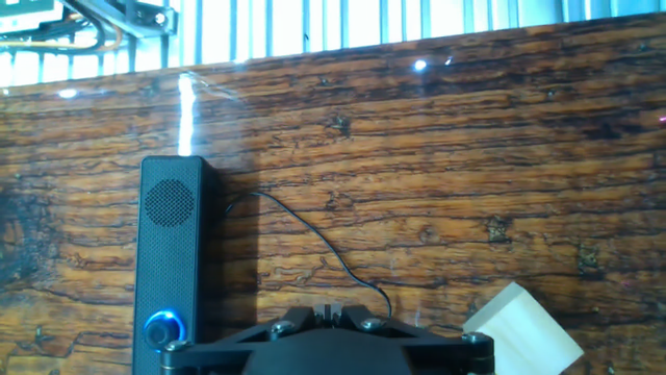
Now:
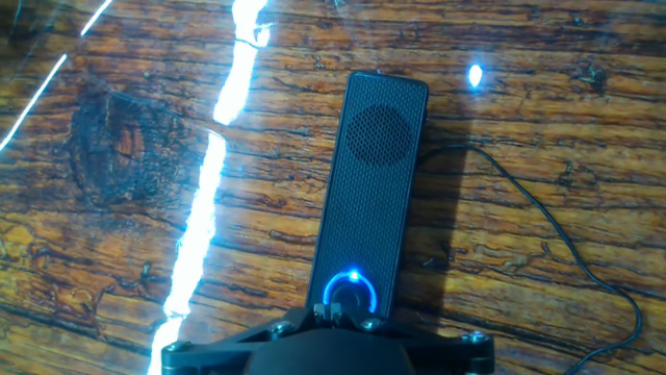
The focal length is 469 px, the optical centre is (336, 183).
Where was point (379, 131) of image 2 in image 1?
[169, 199]
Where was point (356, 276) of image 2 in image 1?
[166, 314]
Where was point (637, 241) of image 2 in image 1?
[386, 244]
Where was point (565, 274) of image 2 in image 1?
[339, 278]
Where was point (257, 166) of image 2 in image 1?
[108, 235]
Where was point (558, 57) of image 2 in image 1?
[314, 113]
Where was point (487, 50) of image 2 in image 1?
[263, 115]
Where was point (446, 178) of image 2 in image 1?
[248, 220]
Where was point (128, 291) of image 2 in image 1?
[27, 351]
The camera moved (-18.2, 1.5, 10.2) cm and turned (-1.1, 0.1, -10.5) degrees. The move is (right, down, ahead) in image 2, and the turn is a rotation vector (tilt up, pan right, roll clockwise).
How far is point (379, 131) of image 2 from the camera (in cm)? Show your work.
In image 1: (169, 199)
Lens distortion: small
Without the rotation = (169, 199) rotated by (1.1, -0.1, 10.5) degrees = (169, 159)
Shift in x = 169 - 379 = -210 px
Pixels from centre = 169 - 336 = -167 px
Depth = (focal length · move right - pixels from centre · move ahead) / shift = (469 · (-18.2) - (-167) · 10.2) / (-210) = (-8535.8 - (-1703.4)) / (-210) = -6832.4 / (-210) = 32.5 cm
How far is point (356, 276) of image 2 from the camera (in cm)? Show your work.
In image 1: (166, 314)
Lens distortion: small
Without the rotation = (166, 314) rotated by (1.1, -0.1, 10.5) degrees = (146, 271)
Shift in x = 146 - 356 = -210 px
Pixels from centre = 146 - 336 = -190 px
Depth = (focal length · move right - pixels from centre · move ahead) / shift = (469 · (-18.2) - (-190) · 10.2) / (-210) = (-8535.8 - (-1938)) / (-210) = -6597.8 / (-210) = 31.4 cm
